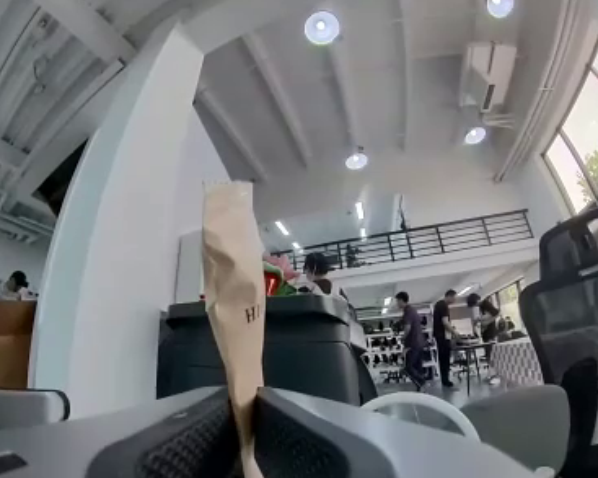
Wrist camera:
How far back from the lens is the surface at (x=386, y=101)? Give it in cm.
500.6

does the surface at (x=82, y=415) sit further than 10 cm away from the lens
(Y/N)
Y

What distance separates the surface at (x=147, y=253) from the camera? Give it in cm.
57.8

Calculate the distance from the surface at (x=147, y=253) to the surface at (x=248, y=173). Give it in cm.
649.8

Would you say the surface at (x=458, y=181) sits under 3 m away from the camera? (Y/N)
N

